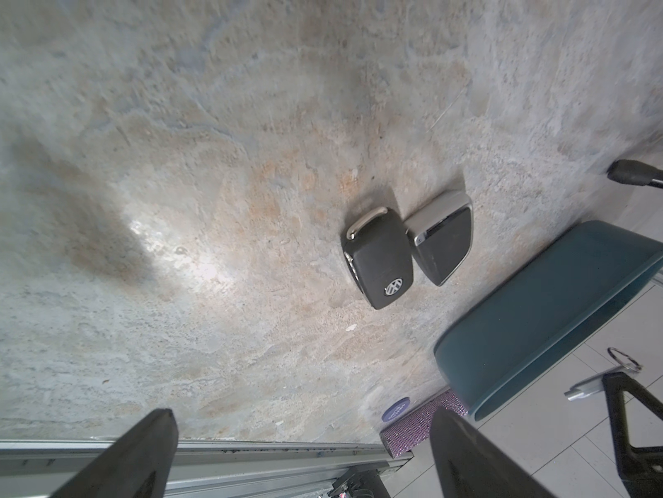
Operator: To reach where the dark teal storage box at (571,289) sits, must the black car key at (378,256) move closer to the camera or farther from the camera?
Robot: farther
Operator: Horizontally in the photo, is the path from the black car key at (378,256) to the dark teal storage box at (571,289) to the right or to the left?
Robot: right
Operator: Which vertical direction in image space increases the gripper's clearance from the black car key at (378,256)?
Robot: down
